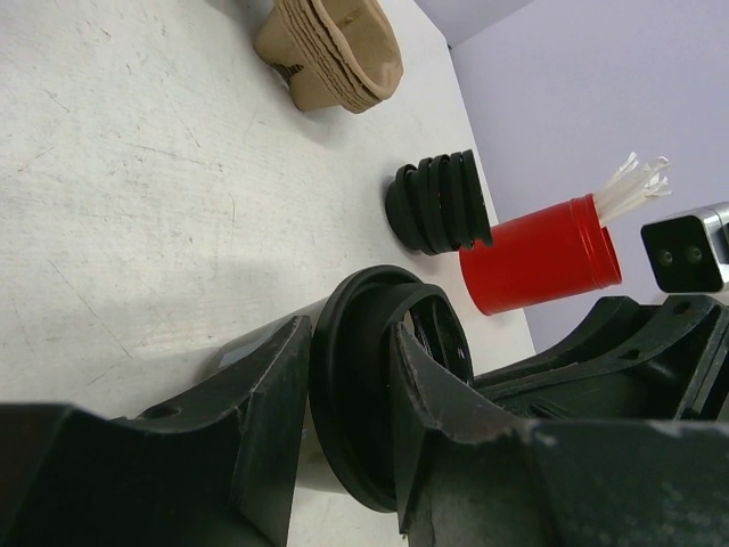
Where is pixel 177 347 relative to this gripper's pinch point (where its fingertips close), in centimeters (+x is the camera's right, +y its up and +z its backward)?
(-7.9, -1.4, -5.3)

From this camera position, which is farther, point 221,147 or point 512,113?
point 512,113

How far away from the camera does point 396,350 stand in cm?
11.2

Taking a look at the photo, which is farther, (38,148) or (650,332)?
(650,332)

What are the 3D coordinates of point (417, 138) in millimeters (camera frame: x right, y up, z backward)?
(66, 166, -531)

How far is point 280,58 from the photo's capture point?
12.29 inches

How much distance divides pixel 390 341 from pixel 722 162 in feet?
2.36

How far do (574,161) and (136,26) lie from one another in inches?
26.94

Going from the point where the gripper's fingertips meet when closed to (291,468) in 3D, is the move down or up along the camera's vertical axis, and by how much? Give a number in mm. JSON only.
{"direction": "down", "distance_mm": 29}

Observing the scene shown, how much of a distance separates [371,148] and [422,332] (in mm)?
282

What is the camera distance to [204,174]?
243 mm

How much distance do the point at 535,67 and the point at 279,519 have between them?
856 mm

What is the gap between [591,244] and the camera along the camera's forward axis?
0.46 metres

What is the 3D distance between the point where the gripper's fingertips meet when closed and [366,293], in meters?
0.02

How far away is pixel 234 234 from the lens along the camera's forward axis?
0.820 feet

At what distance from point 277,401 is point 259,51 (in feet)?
0.95

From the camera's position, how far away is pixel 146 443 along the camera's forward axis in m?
0.04

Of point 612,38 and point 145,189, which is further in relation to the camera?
point 612,38

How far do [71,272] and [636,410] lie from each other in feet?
0.78

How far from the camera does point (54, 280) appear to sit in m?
0.17

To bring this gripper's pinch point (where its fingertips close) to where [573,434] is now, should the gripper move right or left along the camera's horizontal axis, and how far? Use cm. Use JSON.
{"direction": "right", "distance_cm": 2.1}

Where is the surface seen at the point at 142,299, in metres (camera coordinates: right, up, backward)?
(-0.096, -0.009, -0.196)

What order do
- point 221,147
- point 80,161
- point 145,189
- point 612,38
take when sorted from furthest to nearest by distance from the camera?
1. point 612,38
2. point 221,147
3. point 145,189
4. point 80,161

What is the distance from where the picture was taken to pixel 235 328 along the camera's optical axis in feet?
0.77

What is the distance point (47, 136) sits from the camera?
18.0cm

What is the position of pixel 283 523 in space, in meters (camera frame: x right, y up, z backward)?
(-0.017, -0.054, -0.099)

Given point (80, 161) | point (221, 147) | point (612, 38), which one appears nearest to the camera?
point (80, 161)
